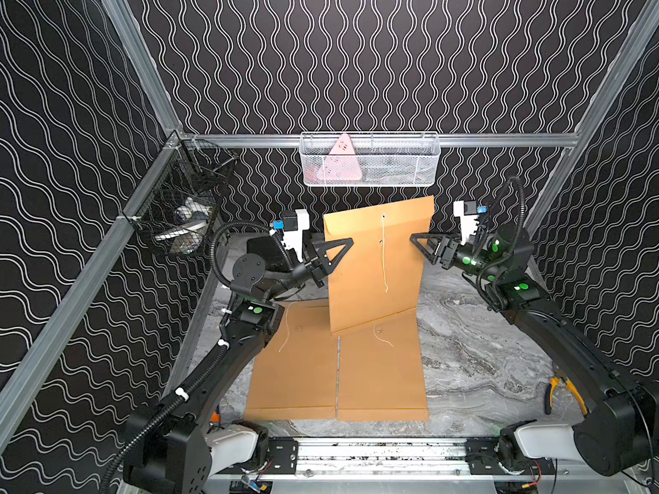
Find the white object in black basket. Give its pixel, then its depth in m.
(192, 217), 0.880 m
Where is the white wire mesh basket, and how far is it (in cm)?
(415, 159), 86.1 cm
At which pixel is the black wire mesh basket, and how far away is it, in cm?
(176, 213), 85.2 cm
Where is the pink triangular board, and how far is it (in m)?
(341, 164), 0.880 m
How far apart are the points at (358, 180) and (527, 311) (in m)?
0.580
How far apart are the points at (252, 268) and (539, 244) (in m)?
1.081
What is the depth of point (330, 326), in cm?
74.3
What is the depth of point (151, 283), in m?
0.847
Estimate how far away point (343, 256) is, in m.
0.627
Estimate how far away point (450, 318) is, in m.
1.003
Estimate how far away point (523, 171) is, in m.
1.056
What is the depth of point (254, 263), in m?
0.528
